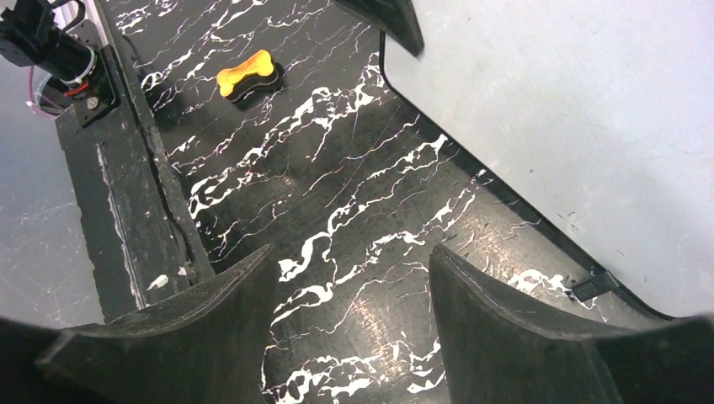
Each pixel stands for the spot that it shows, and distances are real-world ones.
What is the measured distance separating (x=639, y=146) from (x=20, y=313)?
2.197ft

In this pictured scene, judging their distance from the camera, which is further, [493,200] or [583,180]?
[493,200]

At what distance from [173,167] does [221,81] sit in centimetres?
12.4

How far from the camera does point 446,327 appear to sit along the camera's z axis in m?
0.12

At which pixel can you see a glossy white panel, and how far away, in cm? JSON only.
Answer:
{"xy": [573, 110], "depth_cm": 20.5}

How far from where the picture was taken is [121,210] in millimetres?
465

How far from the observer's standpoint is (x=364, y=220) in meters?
0.36

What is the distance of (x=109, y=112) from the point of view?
1.714 ft

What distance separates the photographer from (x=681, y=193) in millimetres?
188

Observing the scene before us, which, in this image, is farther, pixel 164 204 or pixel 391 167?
pixel 164 204

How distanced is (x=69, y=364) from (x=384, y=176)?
0.33 metres

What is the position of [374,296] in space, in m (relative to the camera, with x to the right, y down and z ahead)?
(0.015, 0.085, 0.341)

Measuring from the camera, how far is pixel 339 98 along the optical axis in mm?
410

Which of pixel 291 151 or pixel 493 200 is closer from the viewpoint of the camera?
pixel 493 200

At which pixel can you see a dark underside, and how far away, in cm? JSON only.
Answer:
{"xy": [246, 74], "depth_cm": 42.9}

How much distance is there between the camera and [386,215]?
0.36 meters

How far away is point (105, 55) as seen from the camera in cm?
55.3

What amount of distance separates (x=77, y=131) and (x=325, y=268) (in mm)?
447

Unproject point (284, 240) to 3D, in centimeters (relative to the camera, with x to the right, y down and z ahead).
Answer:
(-7.7, 3.6, 38.4)
